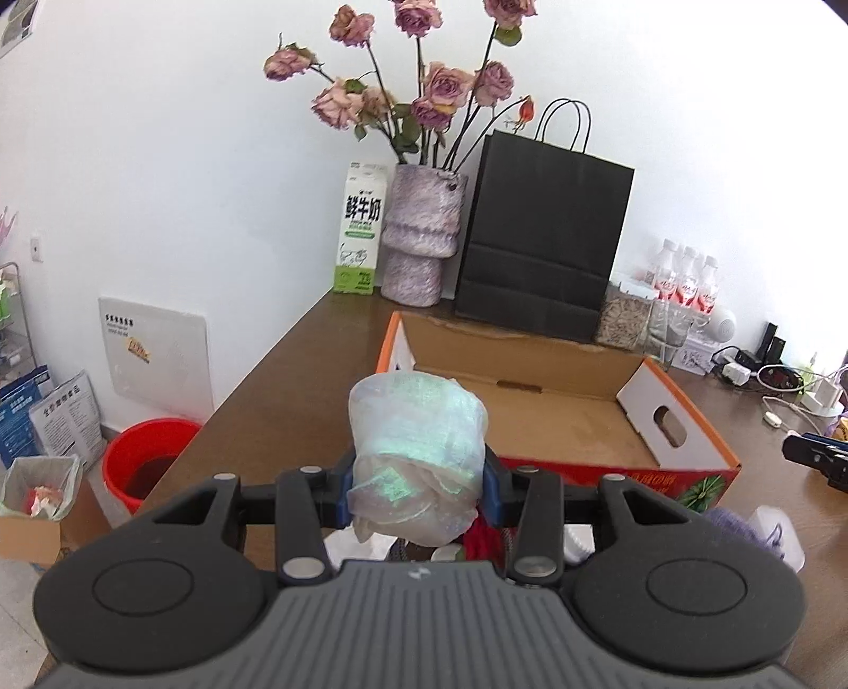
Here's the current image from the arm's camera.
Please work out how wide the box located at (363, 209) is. 6.9 centimetres
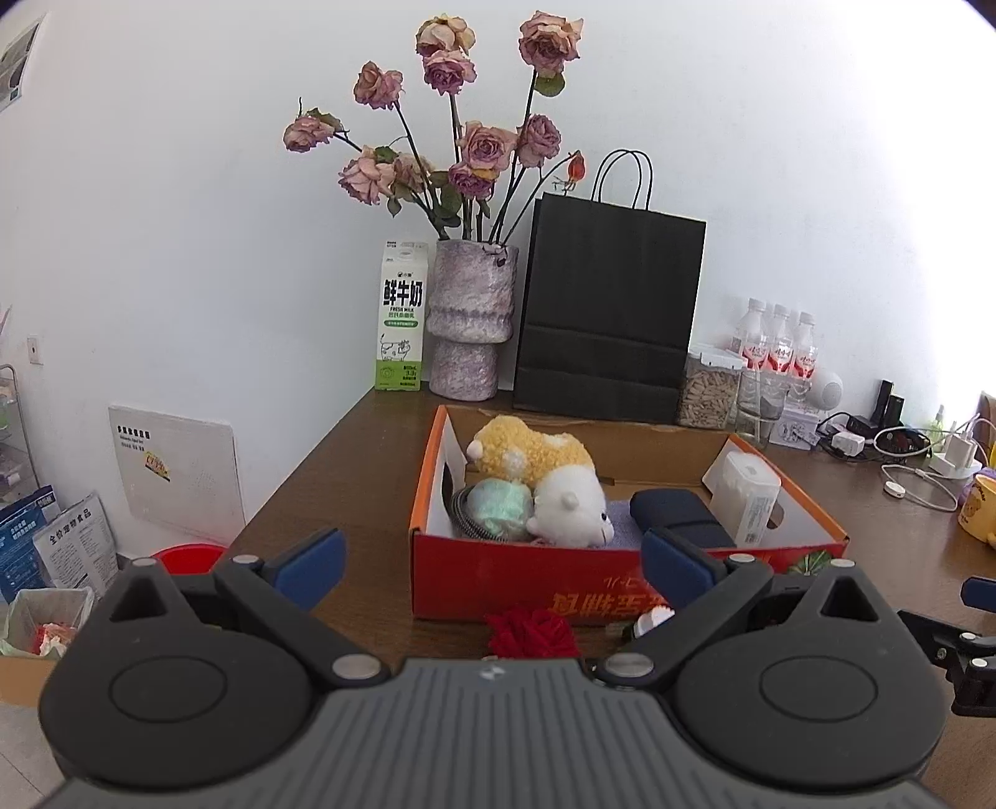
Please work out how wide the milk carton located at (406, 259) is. 6.8 centimetres
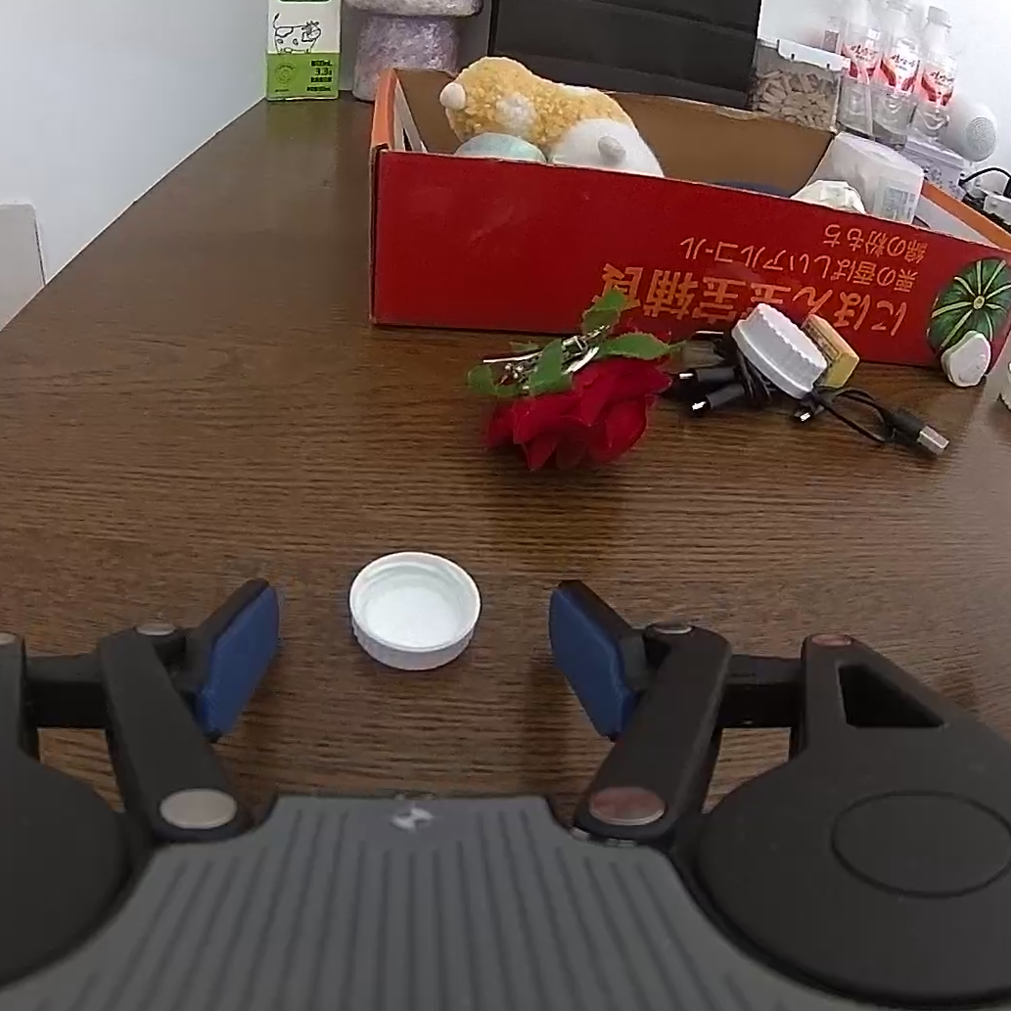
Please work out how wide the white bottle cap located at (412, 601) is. 2.9 centimetres
